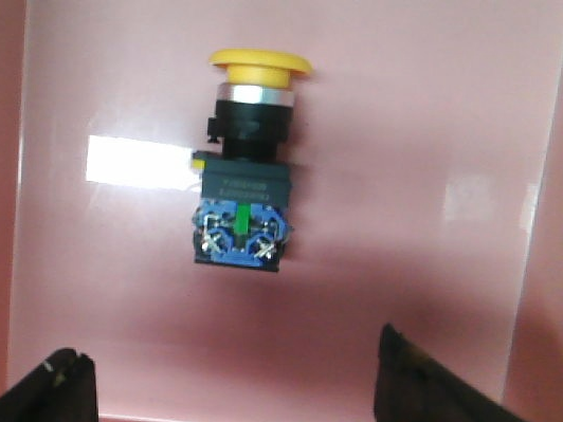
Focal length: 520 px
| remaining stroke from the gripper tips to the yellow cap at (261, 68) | 9.4 cm |
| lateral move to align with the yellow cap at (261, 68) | 1.0 cm right |
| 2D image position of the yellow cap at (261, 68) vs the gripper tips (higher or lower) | higher |
